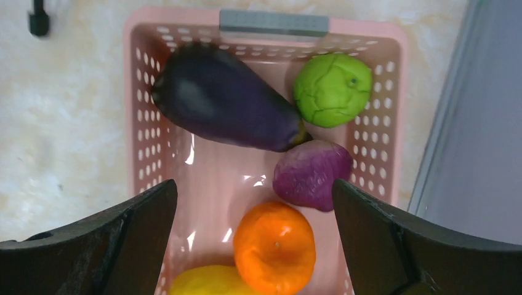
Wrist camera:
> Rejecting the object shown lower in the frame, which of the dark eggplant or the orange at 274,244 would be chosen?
the dark eggplant
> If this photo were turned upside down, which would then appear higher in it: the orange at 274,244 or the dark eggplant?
the orange
